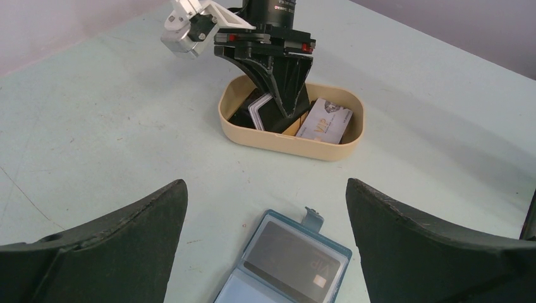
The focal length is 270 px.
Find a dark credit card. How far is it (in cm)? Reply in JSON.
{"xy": [285, 260], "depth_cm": 27.6}
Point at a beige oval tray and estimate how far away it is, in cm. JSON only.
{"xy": [278, 142], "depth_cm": 33.9}
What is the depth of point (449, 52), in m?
0.502
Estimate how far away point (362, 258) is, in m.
0.125
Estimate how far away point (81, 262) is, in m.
0.065
